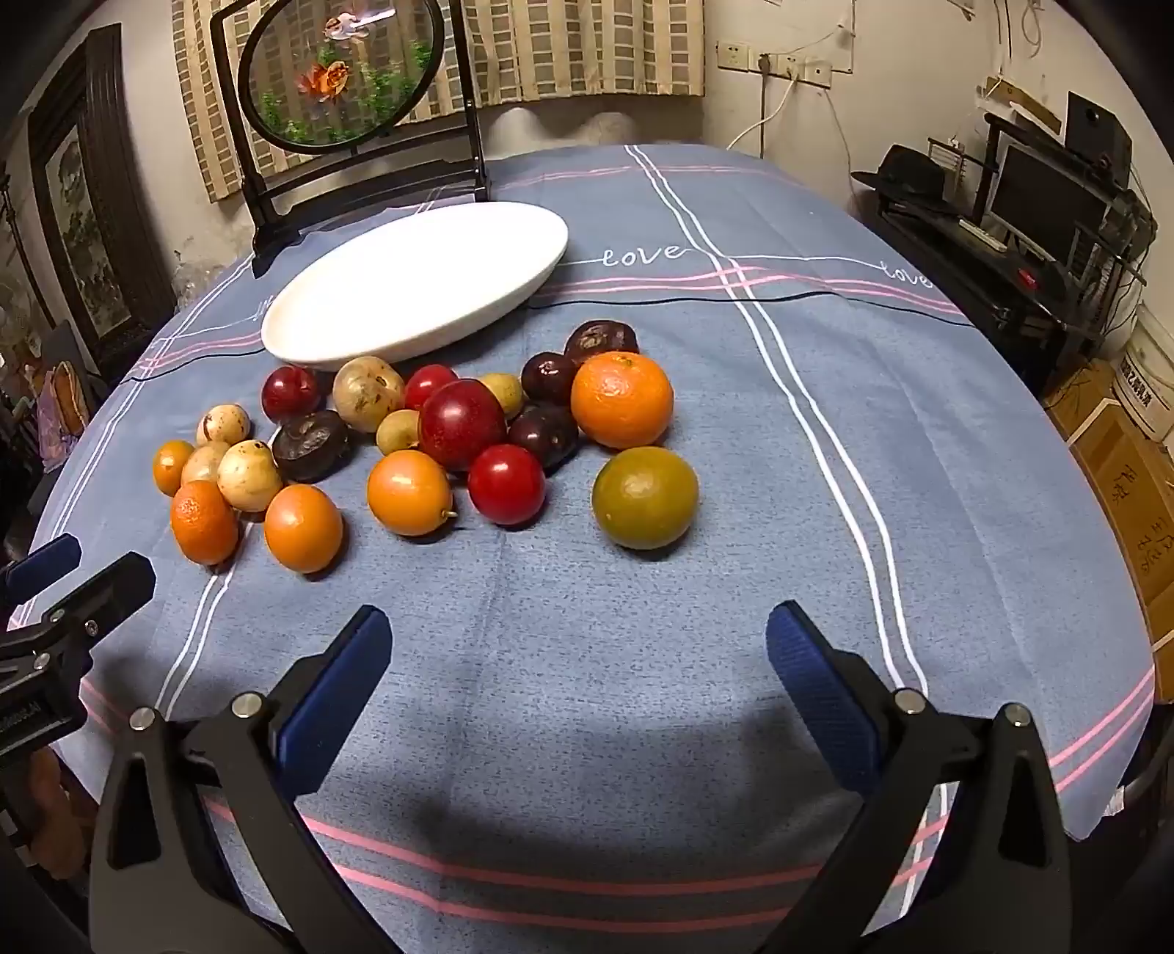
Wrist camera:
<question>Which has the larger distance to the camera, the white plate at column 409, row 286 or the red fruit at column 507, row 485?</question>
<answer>The white plate</answer>
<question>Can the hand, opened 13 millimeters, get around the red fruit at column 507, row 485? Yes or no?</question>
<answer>No</answer>
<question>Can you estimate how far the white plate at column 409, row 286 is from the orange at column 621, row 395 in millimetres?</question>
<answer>Around 250 millimeters</answer>
